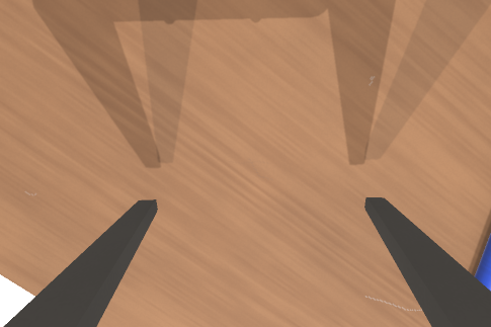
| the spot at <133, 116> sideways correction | 5.8 cm left |
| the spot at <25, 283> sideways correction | 12.1 cm left |
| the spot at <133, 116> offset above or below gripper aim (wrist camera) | 3.1 cm up |
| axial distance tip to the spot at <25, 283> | 0.7 cm |
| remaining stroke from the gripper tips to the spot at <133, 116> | 2.2 cm |
